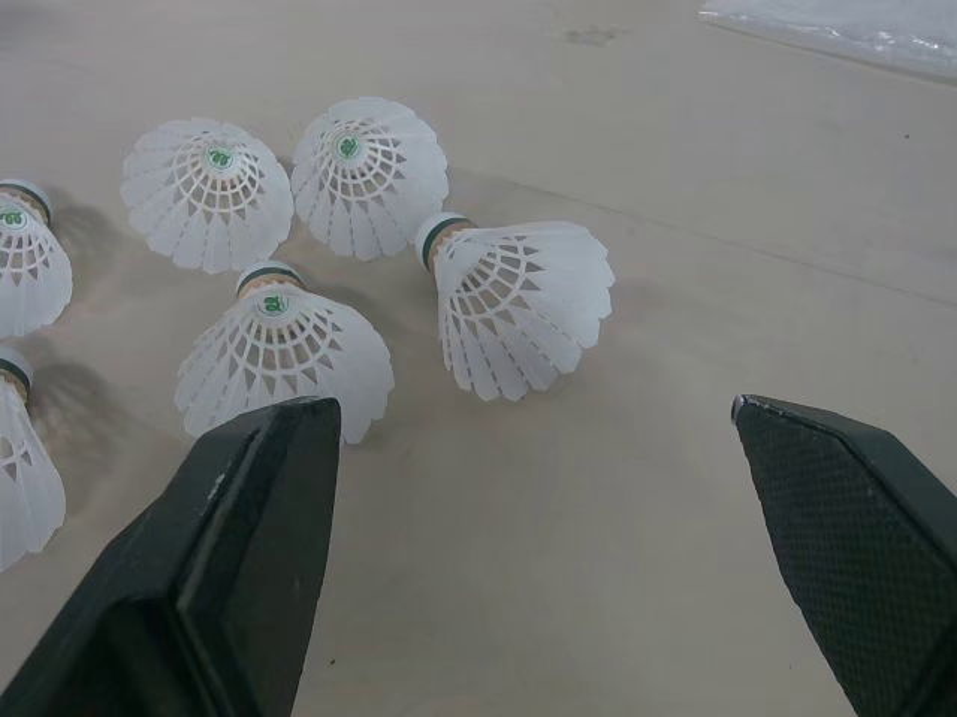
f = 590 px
Edge to edge, how wide is the fragile shuttlecock at 524,290? Give it in mm. A rough figure will do. 56
Need depth of the fragile shuttlecock at 524,290 from the camera. Give it in mm. A rough figure will do. 196
